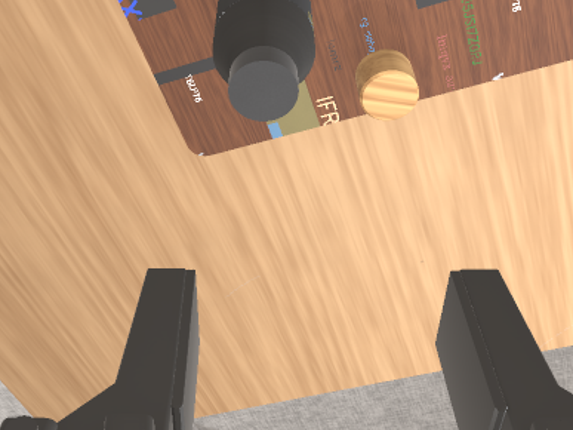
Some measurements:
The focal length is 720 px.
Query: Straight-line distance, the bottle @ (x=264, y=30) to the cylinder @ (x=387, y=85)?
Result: 11.4 centimeters
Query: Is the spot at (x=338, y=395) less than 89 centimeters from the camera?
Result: no
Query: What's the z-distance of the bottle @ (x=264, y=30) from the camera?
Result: 30.8 centimeters
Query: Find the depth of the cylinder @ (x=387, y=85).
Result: 40.2 centimeters
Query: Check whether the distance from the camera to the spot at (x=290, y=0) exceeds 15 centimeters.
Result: yes
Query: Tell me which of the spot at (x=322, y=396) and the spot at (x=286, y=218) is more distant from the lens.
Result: the spot at (x=322, y=396)
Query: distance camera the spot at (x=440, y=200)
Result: 49.4 centimeters
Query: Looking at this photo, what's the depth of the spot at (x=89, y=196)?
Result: 48.6 centimeters
